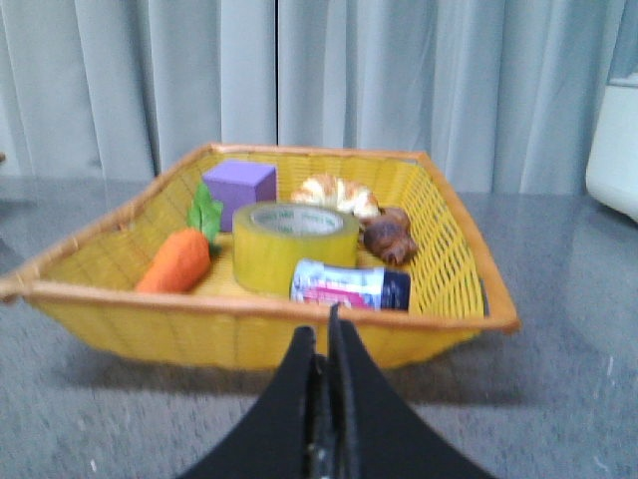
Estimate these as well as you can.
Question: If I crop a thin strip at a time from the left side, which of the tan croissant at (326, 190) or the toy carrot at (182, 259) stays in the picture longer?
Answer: the tan croissant

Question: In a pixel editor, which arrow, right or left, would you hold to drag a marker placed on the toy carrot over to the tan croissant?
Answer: right

